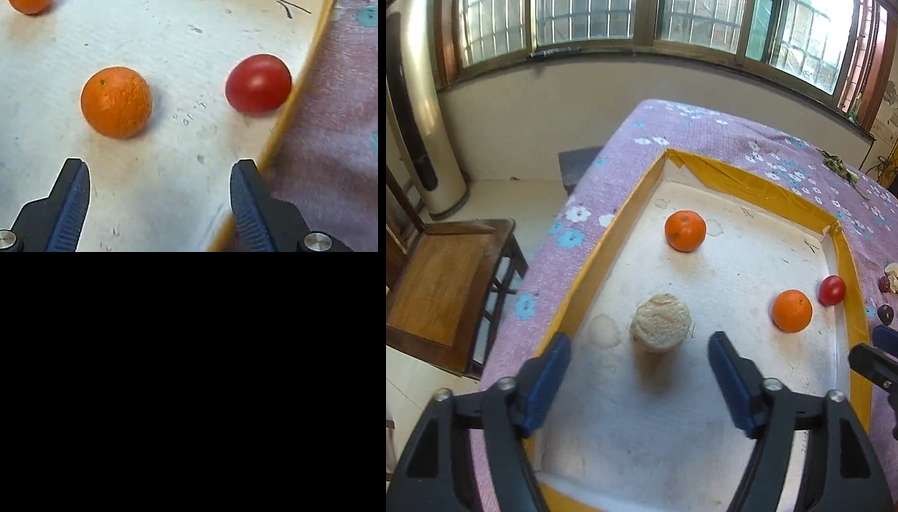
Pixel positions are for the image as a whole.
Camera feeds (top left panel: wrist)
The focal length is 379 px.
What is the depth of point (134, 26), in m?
0.232
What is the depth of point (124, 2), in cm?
24.5
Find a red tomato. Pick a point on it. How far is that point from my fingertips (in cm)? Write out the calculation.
Where the fingertips would meet: pixel (158, 174), depth ≈ 12.9 cm
Red tomato: pixel (258, 84), depth ≈ 17.1 cm
Forward = object depth − fingertip depth = 17.1 − 12.9 = 4.2 cm
Right of the fingertips ≈ 4.7 cm
Down from the fingertips ≈ -3.0 cm
Total distance = √(forward² + right² + down²) = √(4.2² + 4.7² + (-3.0)²) = 7.0 cm
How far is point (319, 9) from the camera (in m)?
0.221
